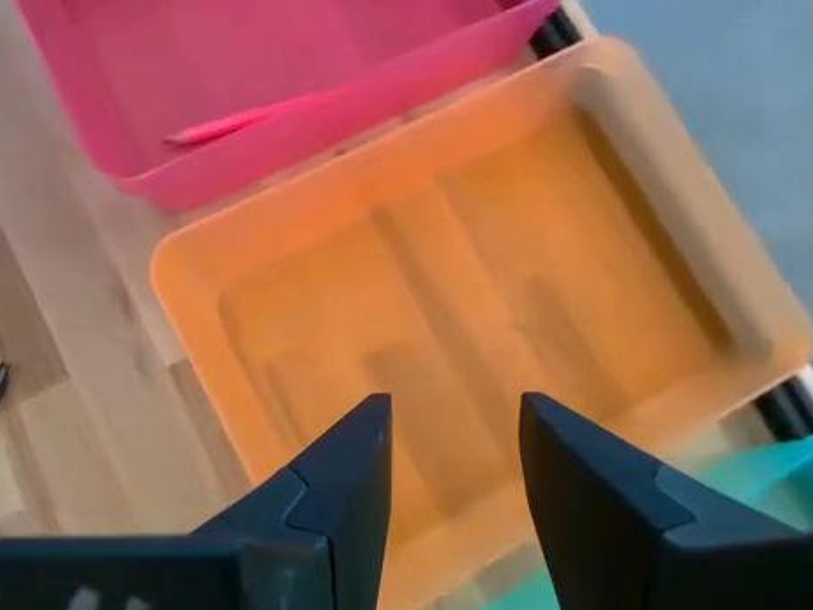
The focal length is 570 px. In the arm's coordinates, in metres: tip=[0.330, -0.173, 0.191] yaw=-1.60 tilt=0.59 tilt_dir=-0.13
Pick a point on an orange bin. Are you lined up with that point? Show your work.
Orange bin: at (505, 265)
Spot straight below the gripper: (406, 437)
Offset right in the image ≈ 0.055 m
Offset up in the image ≈ 0.096 m
Image right, in the arm's axes = (cos(yaw), sin(yaw)) = (cos(-1.60), sin(-1.60)) = (-0.029, -1.000)
Image up, in the arm's axes = (-sin(yaw), cos(yaw)) = (1.000, -0.029)
Move = offset right · image right + offset up · image up = 0.055 · (-0.029, -1.000) + 0.096 · (1.000, -0.029) = (0.094, -0.058) m
Target = tip + move = (0.330, -0.173) + (0.094, -0.058) = (0.424, -0.231) m
Length of the move = √(0.094² + (-0.058)²) = 0.110 m
Lined up (within 0.02 m)? 0.110 ≥ 0.02, so no
